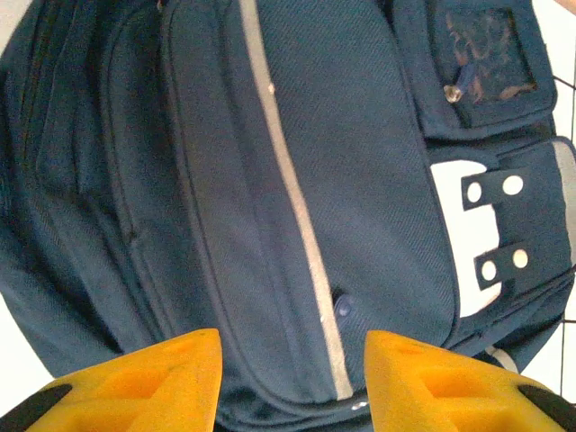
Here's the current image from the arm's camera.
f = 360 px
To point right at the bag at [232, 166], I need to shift 2.9 cm left and 1.6 cm up.
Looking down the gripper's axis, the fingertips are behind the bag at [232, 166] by 10.1 cm.
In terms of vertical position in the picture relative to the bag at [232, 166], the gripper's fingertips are further down.
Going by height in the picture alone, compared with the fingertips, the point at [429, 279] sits higher.
